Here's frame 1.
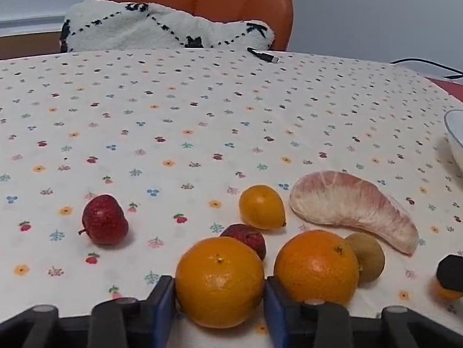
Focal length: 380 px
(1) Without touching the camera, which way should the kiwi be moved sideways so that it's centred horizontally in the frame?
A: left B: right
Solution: A
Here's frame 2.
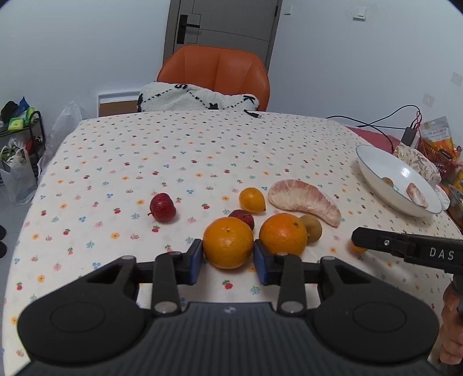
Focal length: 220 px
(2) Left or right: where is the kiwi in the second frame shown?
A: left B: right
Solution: B
